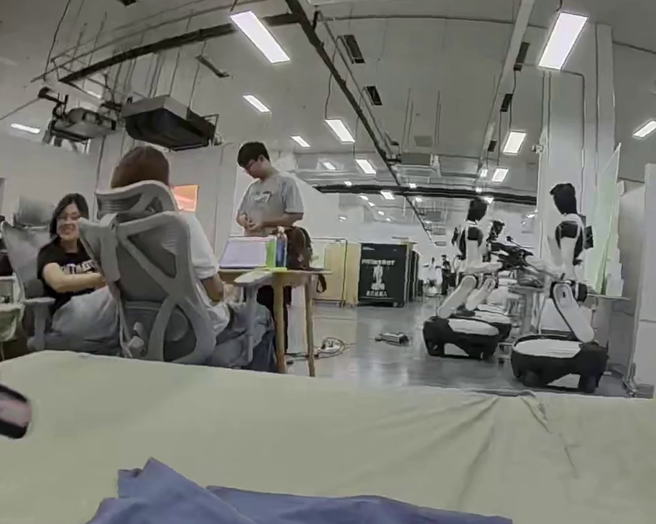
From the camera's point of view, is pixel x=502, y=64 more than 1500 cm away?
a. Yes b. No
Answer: b. No
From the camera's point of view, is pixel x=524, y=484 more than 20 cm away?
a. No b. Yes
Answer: b. Yes
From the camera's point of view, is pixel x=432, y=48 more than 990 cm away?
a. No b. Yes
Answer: a. No
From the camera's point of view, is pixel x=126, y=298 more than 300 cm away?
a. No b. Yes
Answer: a. No
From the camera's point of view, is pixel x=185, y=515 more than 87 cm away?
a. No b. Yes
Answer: a. No
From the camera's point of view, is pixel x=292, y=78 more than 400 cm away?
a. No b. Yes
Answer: b. Yes
